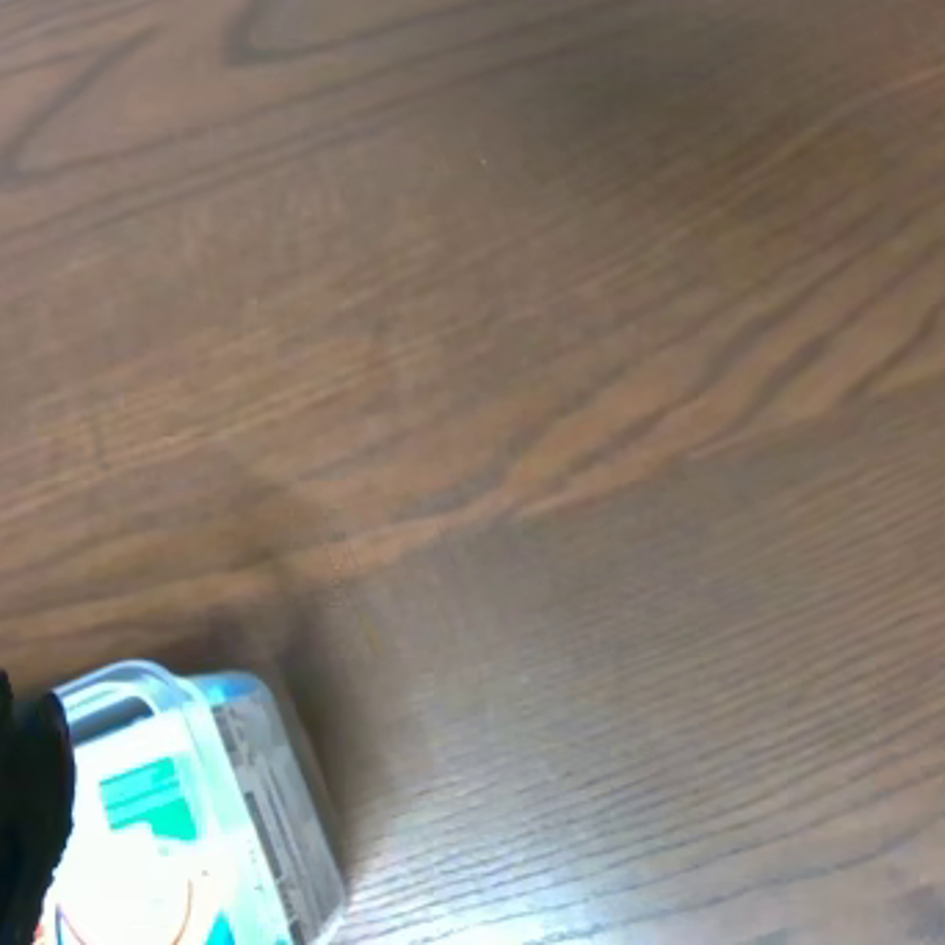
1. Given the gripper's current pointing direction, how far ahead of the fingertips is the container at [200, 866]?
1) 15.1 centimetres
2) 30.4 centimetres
1) 15.1 centimetres
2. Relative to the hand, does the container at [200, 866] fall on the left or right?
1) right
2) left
2) left
